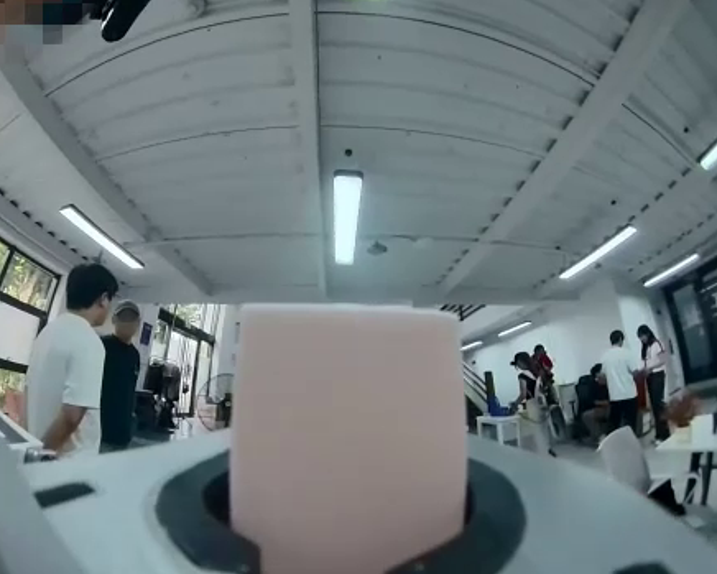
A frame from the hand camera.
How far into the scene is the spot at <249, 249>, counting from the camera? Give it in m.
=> Roughly 2.847 m
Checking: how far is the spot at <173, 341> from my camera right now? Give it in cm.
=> Roughly 479.5 cm
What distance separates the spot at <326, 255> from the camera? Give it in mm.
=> Roughly 2900 mm
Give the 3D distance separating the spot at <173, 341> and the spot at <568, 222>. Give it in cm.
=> Roughly 741.3 cm
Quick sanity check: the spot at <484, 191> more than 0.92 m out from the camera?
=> Yes
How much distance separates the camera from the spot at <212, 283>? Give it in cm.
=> Roughly 361.8 cm
